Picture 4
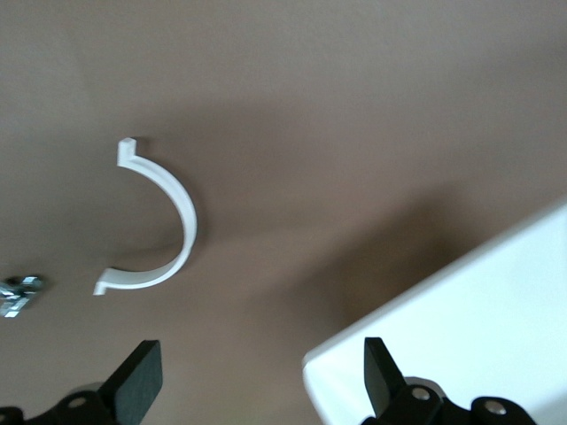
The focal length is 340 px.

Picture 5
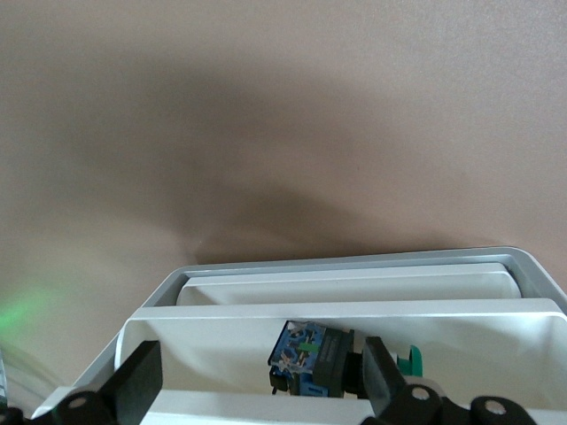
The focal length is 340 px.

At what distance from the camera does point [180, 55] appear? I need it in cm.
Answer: About 23.2 centimetres
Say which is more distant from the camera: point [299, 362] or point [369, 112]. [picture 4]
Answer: Point [299, 362]
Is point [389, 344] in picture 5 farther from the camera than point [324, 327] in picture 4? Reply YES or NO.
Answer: NO
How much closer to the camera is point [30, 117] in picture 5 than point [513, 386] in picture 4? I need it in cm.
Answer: 7.9 centimetres
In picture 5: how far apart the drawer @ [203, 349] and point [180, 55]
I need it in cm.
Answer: About 19.8 centimetres
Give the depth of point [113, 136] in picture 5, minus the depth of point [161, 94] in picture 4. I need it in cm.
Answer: -7.0 centimetres
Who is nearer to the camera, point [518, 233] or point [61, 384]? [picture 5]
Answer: Point [518, 233]
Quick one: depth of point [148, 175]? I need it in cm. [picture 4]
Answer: About 36.3 centimetres
